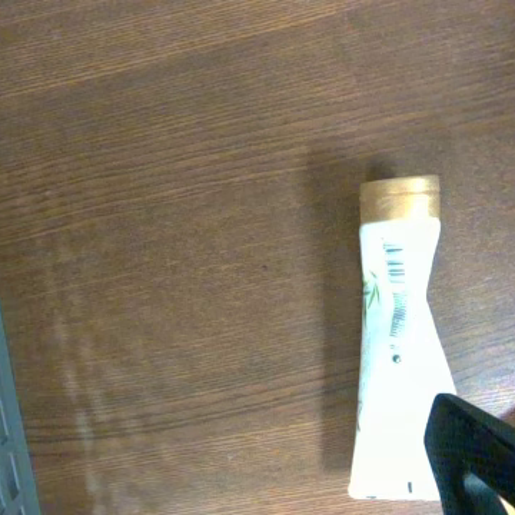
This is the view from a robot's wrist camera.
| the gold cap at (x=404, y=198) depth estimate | 29.1cm |
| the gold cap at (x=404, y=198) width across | 2.6cm |
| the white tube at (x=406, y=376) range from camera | 29.7cm |
